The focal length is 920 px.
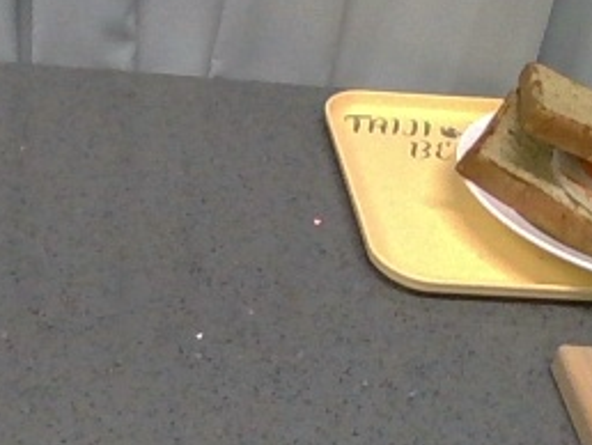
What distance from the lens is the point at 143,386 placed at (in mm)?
447

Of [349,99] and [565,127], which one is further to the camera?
[349,99]

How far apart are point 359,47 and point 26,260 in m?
0.34

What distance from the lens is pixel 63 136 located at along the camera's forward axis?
633 millimetres

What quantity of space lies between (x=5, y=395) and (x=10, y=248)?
11.9 cm

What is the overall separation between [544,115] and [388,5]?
19.7 centimetres

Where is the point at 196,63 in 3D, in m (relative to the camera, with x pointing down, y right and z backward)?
(-0.129, -0.081, -0.735)

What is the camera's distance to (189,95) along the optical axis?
0.72m

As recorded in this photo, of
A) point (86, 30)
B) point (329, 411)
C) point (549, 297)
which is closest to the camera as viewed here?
point (329, 411)

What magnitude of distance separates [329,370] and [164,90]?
32.2 centimetres

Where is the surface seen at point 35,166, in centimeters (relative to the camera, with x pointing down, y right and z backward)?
(-3.7, -17.4, -59.6)

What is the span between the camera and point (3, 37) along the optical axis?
2.292 ft

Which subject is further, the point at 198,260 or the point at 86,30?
the point at 86,30

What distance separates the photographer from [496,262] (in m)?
0.59

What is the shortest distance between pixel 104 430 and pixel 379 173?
0.991ft

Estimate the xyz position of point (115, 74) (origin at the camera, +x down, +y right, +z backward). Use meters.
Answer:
(-0.120, -0.146, -0.731)

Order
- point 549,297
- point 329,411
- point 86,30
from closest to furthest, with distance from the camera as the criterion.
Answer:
1. point 329,411
2. point 549,297
3. point 86,30

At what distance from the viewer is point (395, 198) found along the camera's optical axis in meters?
0.63

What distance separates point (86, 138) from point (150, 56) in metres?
0.12

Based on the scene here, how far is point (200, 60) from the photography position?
28.90 inches

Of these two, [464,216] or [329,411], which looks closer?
[329,411]

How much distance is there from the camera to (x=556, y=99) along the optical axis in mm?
588

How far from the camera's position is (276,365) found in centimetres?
47.7
